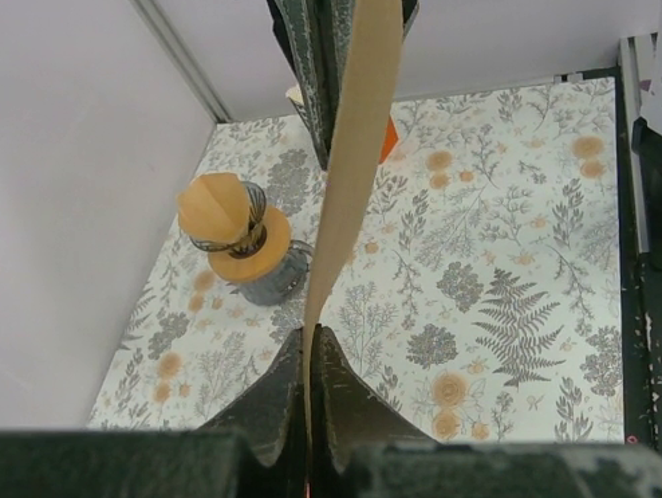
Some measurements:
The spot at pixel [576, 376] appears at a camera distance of 0.568 m.
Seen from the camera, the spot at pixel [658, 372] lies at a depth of 0.541 m.
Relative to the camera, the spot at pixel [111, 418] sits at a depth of 0.753 m.
